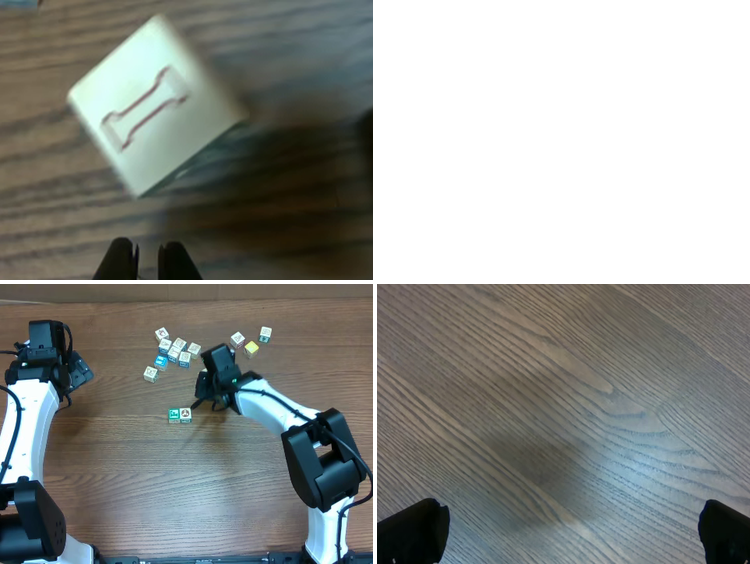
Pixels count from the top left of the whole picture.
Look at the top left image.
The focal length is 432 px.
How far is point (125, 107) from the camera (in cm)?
9.8
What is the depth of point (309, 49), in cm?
11.5
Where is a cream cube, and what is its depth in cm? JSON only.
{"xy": [158, 103], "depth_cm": 9.5}
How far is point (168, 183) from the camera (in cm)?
12.1
